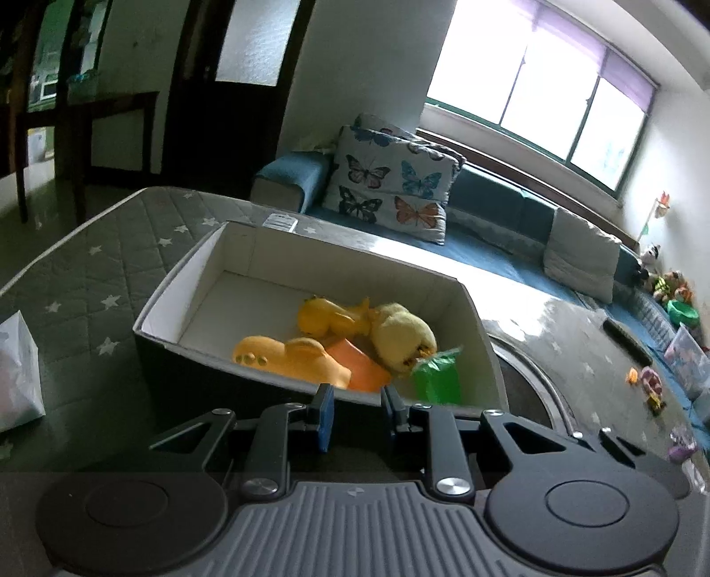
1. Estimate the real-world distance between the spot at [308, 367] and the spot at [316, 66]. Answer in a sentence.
They're about 1.92 m apart.
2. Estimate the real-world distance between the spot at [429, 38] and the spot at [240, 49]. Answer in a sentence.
They're about 1.30 m apart.
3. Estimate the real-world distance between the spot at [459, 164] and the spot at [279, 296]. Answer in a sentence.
They're about 1.53 m apart.
